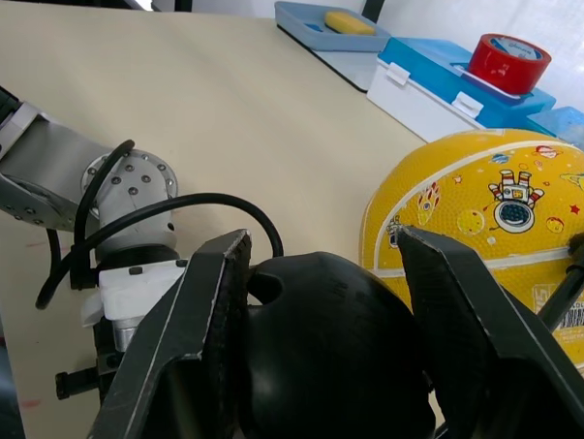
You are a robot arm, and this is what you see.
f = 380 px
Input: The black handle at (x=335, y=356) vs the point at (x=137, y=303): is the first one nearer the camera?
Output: yep
